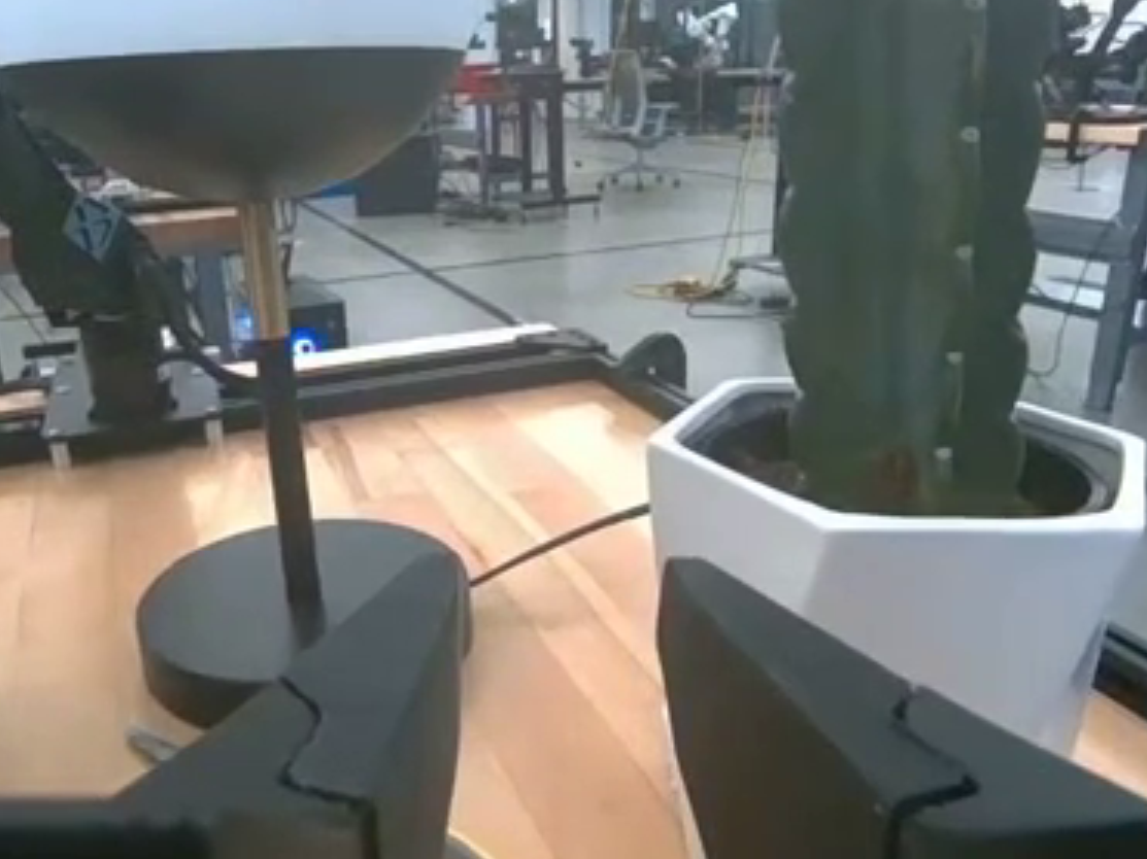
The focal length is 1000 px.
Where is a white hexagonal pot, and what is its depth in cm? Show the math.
Location: (969, 600)
Edge pixels: (651, 450), (1110, 598)
Span in the image = sqrt((1110 - 651)**2 + (598 - 450)**2) = 482 px
Actual span ~ 12.6 cm
Depth = focal length * actual span / span in the image = 1000 * 12.6 / 482 = 26.1 cm
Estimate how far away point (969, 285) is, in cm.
26.2
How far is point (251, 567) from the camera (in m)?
0.490
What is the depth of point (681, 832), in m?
0.345
